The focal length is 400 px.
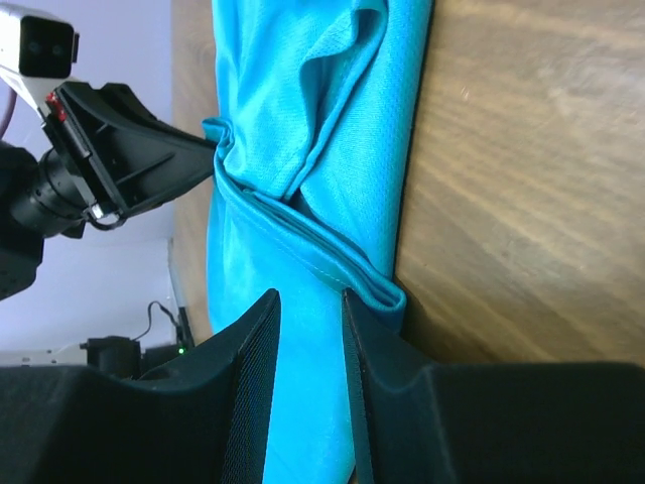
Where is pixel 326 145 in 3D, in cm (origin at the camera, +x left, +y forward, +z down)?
(0.0, 15.3, -3.8)

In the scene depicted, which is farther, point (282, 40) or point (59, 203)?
point (59, 203)

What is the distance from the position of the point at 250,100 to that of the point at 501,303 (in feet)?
0.54

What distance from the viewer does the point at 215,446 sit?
0.06m

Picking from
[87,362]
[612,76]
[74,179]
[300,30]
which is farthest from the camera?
[87,362]

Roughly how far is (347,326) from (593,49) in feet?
0.29

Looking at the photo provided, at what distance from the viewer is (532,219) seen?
3.37 inches

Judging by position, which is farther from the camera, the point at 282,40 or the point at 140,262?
the point at 140,262

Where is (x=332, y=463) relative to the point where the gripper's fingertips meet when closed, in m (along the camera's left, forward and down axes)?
(-0.009, 0.007, 0.067)

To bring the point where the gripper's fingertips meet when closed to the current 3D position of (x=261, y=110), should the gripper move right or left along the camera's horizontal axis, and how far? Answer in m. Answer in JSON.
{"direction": "left", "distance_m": 0.024}

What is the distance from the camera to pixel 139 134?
0.924 feet

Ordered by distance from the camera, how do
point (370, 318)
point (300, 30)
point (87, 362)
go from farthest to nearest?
point (87, 362)
point (300, 30)
point (370, 318)

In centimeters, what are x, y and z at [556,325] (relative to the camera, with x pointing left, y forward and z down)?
(-4.9, 8.2, 1.7)

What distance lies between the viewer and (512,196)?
0.09 m

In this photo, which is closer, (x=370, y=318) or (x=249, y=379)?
(x=249, y=379)

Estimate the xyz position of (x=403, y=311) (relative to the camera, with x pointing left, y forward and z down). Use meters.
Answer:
(-0.024, 0.124, 0.021)

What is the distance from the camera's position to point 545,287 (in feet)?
0.28

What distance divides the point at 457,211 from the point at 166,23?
0.66m

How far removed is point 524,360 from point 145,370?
57.4 centimetres

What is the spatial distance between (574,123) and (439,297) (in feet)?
0.18

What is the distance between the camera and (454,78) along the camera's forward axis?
0.10m

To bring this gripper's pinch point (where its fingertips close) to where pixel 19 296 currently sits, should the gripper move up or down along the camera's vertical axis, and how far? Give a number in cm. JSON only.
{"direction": "down", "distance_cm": 8.2}

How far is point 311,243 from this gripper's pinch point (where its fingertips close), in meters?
0.02

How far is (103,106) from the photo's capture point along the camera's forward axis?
28.2 centimetres

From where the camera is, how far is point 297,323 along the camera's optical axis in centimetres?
17.6

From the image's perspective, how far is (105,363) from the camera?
52.8 cm

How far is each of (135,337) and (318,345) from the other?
2.863 feet
